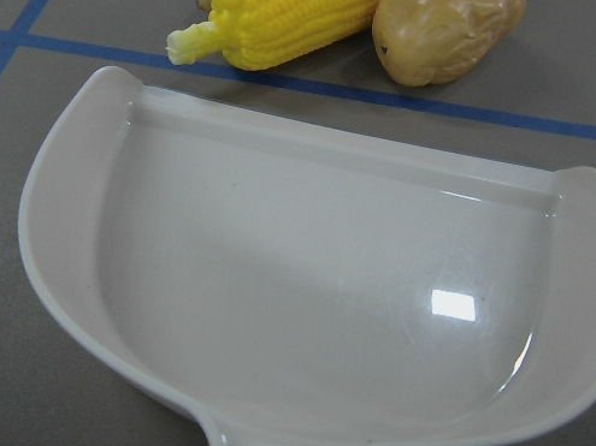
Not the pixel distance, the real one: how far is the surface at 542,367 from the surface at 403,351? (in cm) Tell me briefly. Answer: Roughly 5.4 centimeters.
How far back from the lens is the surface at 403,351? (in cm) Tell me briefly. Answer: Roughly 22.7 centimeters.
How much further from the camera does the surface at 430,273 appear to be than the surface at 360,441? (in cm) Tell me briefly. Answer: The gap is 4.5 centimeters.
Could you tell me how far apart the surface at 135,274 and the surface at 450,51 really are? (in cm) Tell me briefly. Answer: They're about 18.6 centimeters apart.
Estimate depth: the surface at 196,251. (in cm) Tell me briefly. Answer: The camera is 24.3 centimeters from the surface at 196,251.
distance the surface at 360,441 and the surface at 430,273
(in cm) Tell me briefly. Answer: 8.0 centimeters or so.
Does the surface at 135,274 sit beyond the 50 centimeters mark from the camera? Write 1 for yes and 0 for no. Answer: 0
